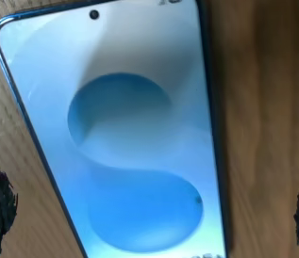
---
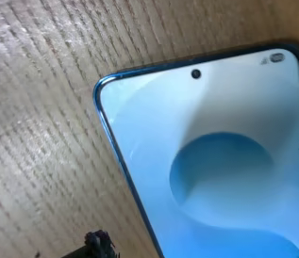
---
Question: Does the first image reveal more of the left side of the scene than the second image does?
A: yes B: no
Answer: B

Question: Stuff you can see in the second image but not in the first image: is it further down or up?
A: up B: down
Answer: A

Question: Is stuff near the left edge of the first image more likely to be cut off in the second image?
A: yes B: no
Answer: B

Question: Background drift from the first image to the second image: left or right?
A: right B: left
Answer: A

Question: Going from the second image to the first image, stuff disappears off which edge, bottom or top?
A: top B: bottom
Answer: A

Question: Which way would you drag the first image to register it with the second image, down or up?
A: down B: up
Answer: A

